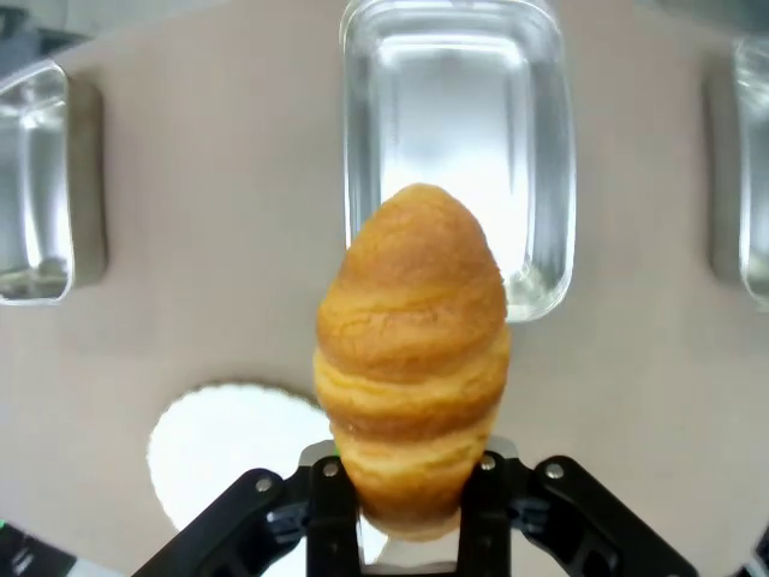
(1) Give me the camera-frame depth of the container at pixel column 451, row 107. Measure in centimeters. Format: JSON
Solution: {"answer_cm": 26.6}
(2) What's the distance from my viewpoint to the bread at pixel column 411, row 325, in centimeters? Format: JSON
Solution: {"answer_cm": 8.7}
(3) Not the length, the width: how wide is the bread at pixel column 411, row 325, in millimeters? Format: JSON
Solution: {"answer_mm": 45}
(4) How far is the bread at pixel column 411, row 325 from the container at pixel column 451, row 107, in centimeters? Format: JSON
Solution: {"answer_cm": 22.5}
